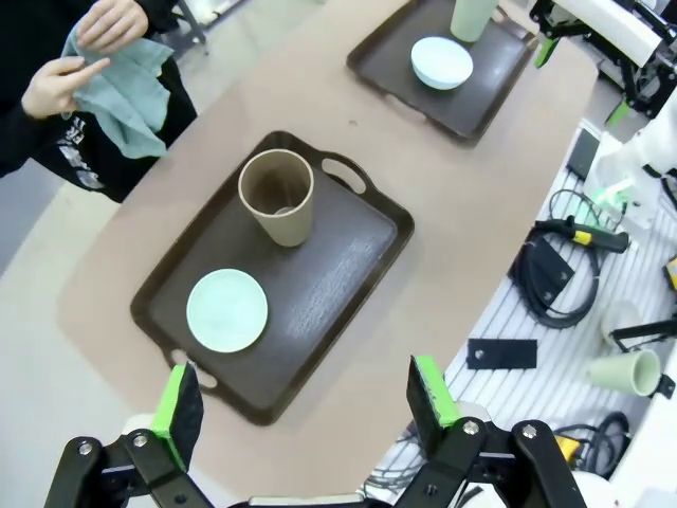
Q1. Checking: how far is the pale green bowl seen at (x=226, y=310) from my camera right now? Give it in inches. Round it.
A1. 21 in

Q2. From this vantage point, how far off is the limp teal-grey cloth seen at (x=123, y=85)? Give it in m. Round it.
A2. 0.48 m

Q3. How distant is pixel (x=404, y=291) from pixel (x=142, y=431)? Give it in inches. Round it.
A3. 20 in

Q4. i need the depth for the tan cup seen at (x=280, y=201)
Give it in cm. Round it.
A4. 58 cm

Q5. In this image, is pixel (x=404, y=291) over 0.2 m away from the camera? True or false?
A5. true

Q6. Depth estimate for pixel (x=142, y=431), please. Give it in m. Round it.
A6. 0.09 m

